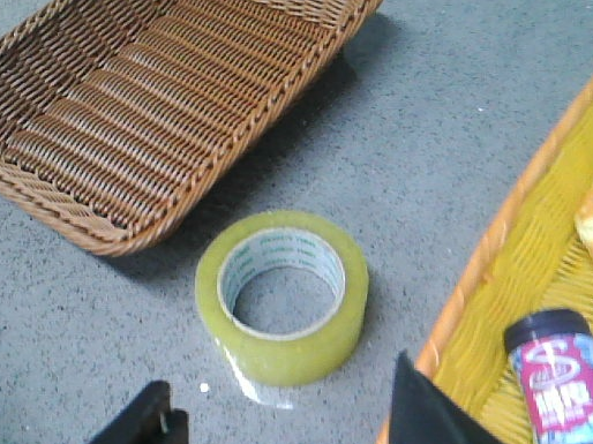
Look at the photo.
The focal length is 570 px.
Question: Would a robot that believes the tape at (265,241) is further left than the small can at (552,350) in this view be mistaken? Format: JSON
Answer: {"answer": "no"}

Question: If the small can at (552,350) were shoved straight away from the tape at (265,241), which way would it slide in the camera's view, right or left? Format: JSON
Answer: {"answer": "right"}

Question: To remove the pink label at (562,384) from the shot by discarding one half, left or right, which half goes? Format: JSON
Answer: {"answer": "right"}

Question: Is 'go left' good advice for getting the gripper to the pink label at (562,384), judging by the camera view? Format: JSON
Answer: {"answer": "no"}

Question: Cropping away the half of the image without the part of the yellow basket at (532,264), which half would be kept, right or left? Format: JSON
Answer: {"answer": "right"}

